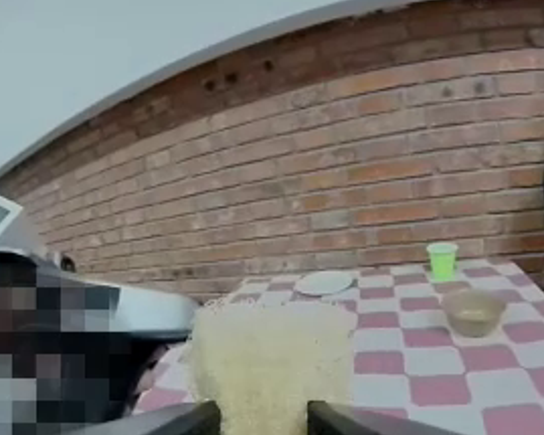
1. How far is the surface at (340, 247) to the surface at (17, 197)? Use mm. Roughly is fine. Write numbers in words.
one thousand seven hundred eighty millimetres
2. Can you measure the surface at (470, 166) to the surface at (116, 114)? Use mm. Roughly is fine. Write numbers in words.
one thousand two hundred twenty millimetres
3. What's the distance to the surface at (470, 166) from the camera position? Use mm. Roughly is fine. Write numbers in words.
seven hundred fifty-nine millimetres
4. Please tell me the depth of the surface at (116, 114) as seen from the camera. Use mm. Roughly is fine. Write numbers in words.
one thousand one hundred four millimetres
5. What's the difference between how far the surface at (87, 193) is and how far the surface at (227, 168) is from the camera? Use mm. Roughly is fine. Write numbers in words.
two hundred forty-nine millimetres
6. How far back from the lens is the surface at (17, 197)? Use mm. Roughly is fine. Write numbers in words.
one thousand four hundred sixty-five millimetres
